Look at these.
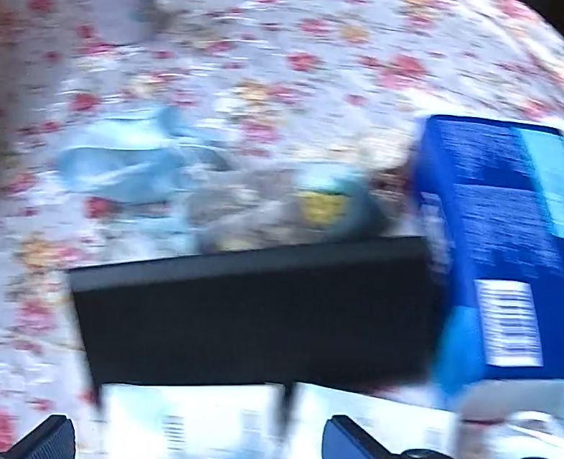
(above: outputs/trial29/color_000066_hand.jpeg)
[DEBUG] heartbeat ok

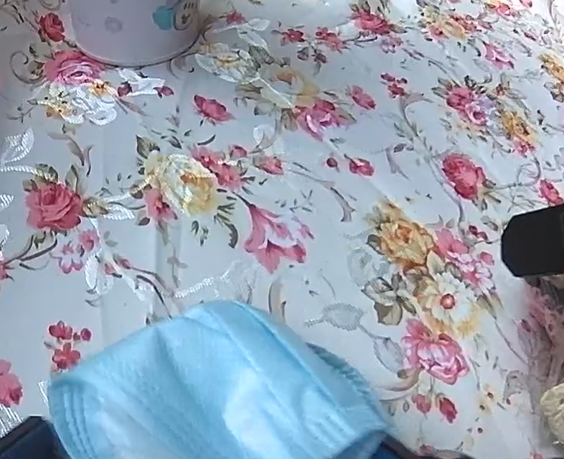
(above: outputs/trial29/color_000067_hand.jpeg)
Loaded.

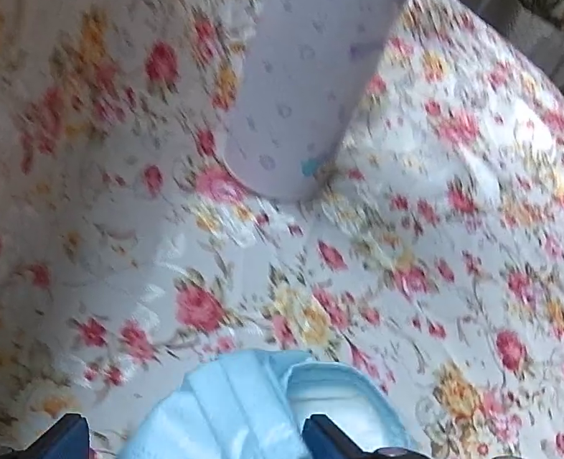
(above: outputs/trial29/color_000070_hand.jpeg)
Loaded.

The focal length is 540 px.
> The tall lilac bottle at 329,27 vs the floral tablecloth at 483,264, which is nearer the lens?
tall lilac bottle
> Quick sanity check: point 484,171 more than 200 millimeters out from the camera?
yep
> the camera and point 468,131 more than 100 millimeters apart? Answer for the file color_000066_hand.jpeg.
yep
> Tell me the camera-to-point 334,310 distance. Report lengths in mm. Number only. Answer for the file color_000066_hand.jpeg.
230
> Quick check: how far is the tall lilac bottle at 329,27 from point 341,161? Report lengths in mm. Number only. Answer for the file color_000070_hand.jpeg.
119
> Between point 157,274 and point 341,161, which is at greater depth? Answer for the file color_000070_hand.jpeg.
point 341,161
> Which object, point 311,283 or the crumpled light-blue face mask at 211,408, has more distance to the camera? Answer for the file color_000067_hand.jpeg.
point 311,283
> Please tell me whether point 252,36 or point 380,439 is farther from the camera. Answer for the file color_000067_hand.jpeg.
point 252,36
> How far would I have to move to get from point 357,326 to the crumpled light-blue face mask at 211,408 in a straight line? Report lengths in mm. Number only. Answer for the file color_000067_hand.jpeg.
78
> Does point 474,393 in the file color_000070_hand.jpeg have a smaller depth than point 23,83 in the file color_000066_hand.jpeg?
yep
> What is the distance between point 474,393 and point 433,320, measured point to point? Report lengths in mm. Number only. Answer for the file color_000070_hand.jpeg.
43
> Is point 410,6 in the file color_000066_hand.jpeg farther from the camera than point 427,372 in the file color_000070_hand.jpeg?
yep
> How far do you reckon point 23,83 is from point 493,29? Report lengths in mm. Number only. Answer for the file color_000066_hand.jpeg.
415
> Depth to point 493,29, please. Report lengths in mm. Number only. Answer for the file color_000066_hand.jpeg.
451
